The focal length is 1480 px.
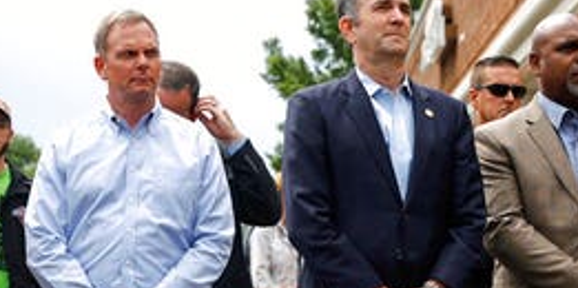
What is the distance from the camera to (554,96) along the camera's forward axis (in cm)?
555

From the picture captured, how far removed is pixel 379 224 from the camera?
4.96 m

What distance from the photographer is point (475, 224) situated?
16.8ft

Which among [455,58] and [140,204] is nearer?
[140,204]

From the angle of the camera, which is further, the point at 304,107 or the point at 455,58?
the point at 455,58

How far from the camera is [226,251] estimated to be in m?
5.09

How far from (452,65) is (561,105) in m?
17.9

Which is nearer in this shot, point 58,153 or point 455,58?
point 58,153

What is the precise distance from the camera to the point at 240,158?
18.4 ft

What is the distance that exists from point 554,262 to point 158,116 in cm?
149

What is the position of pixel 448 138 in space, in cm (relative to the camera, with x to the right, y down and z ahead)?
(56, -2, 514)

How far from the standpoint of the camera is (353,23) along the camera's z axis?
525 centimetres

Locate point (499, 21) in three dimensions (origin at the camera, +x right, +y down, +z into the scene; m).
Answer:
(2.46, -1.44, 17.21)

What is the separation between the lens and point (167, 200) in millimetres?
5090

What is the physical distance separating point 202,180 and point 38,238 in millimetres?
589

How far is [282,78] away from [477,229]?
52.4m

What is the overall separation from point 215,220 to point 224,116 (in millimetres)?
566

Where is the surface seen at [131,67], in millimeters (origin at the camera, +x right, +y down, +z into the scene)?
(-538, -262, 5154)

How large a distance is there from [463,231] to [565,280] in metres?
0.42

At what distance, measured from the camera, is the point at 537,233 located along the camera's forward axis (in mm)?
5293
